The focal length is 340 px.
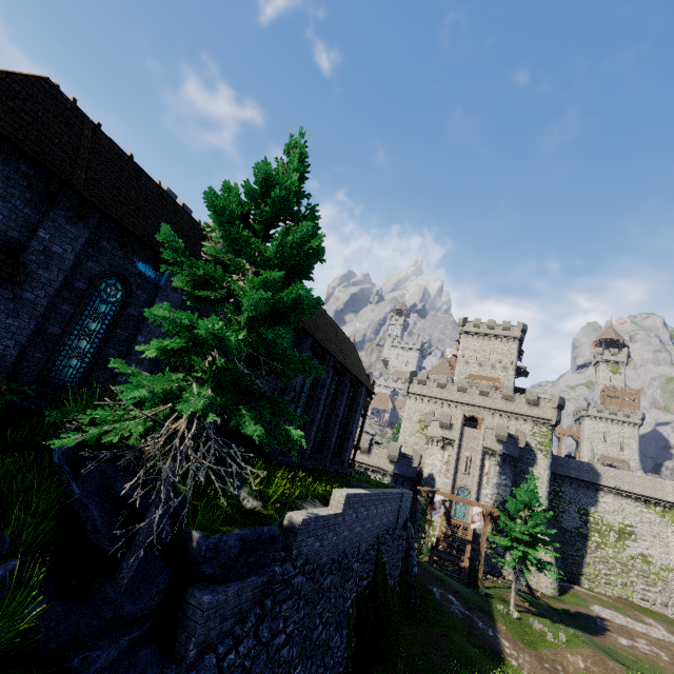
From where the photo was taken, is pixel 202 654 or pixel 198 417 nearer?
pixel 198 417

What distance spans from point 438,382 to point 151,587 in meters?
49.5

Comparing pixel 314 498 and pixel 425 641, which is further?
pixel 425 641

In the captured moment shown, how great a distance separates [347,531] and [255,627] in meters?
5.50

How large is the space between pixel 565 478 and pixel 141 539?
2307 inches

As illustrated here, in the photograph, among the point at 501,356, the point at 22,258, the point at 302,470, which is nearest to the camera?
the point at 22,258

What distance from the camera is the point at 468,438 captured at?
147 feet

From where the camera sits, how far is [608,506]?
4606 cm

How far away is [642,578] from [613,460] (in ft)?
131

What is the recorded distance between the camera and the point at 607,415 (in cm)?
7806

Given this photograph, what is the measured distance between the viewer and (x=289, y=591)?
817 cm

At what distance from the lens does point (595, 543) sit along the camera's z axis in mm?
45000

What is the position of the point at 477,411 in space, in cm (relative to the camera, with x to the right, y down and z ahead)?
(2039, 1077, 4888)

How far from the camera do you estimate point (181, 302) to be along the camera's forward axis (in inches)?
535

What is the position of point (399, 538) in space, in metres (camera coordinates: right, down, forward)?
(3.74, 12.03, 20.11)

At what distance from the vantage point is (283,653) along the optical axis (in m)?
7.95

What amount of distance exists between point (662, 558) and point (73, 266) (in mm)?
65748

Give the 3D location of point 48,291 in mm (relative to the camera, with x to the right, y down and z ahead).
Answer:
(-8046, -1280, 9414)

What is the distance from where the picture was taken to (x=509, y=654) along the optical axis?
2056 centimetres

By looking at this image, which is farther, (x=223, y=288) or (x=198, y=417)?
(x=223, y=288)

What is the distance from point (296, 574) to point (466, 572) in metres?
28.8

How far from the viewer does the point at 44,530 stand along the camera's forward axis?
17.6ft

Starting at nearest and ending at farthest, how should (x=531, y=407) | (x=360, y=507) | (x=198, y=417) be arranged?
1. (x=198, y=417)
2. (x=360, y=507)
3. (x=531, y=407)
